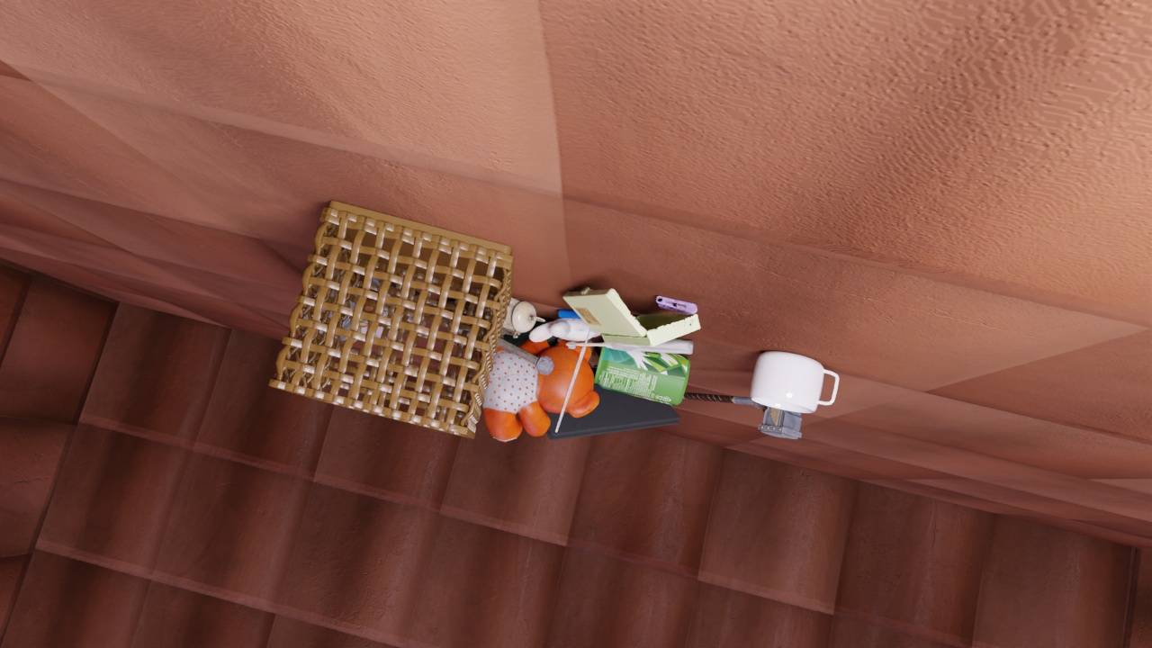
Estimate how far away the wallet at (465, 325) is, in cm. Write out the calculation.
Opposite edges: (439, 325), (503, 317)
Physical size across the view ≈ 10.9 cm
Apparent size = √((503 − 439)² + (325 − 317)²) = 64 px
Focal length ≈ 830 px
Distance = focal length × physical size ÷ apparent size = 830 × 10.9 ÷ 64 = 141.4 cm
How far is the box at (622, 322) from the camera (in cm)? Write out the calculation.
Opposite edges: (564, 295), (690, 333)
Physical size across the view ≈ 16.1 cm
Apparent size = √((690 − 564)² + (333 − 295)²) = 132 px
Distance = focal length × physical size ÷ apparent size = 830 × 16.1 ÷ 132 = 101.2 cm
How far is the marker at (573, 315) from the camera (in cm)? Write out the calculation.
Opposite edges: (557, 313), (636, 314)
Physical size across the view ≈ 11.2 cm
Apparent size = √((636 − 557)² + (314 − 313)²) = 79 px
Distance = focal length × physical size ÷ apparent size = 830 × 11.2 ÷ 79 = 117.7 cm
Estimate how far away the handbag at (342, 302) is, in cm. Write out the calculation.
Opposite edges: (304, 290), (374, 309)
Physical size across the view ≈ 12.0 cm
Apparent size = √((374 − 304)² + (309 − 290)²) = 73 px
Distance = focal length × physical size ÷ apparent size = 830 × 12.0 ÷ 73 = 136.4 cm
